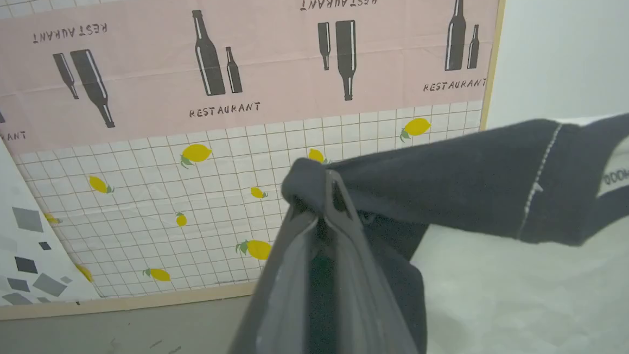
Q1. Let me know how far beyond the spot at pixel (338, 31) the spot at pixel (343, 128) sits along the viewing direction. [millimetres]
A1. 109 mm

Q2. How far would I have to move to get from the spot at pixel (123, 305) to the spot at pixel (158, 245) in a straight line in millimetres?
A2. 329 mm

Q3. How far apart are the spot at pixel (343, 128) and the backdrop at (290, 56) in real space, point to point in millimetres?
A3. 226 mm

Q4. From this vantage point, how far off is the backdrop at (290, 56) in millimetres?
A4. 607 mm

